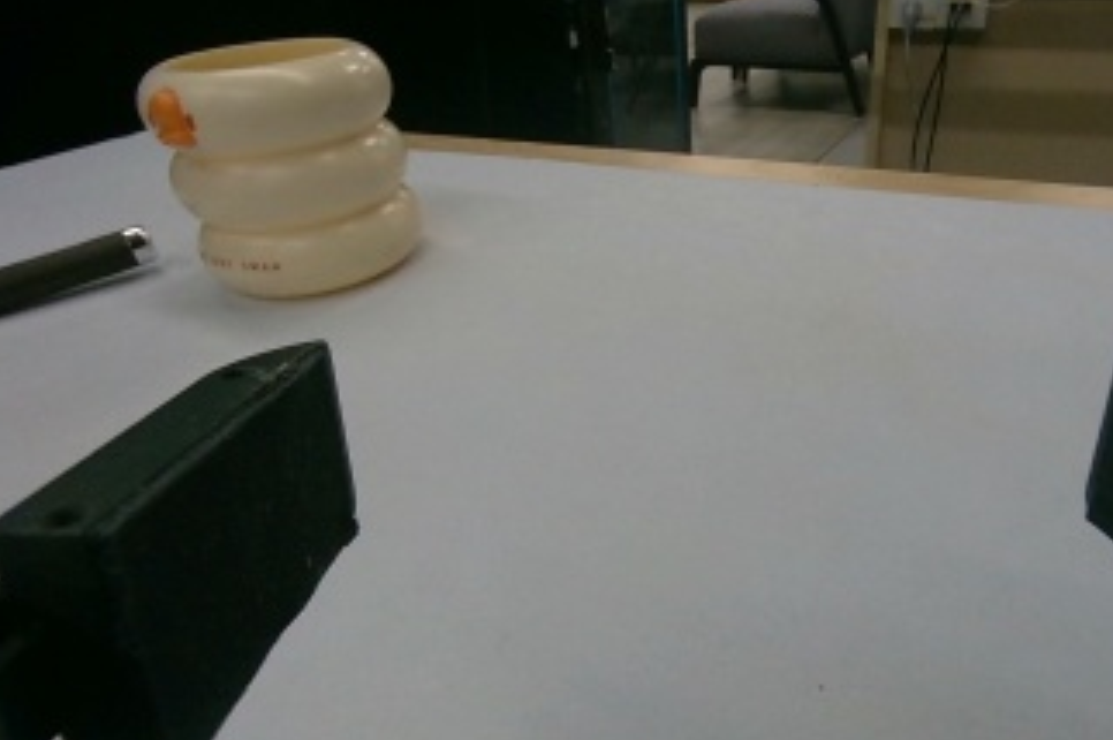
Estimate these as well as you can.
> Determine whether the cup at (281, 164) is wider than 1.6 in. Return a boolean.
True
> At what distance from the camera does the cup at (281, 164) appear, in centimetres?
31.3 cm.
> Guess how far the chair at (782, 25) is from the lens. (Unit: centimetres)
316.2 cm.
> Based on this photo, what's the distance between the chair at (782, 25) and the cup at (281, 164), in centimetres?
324.2 cm.
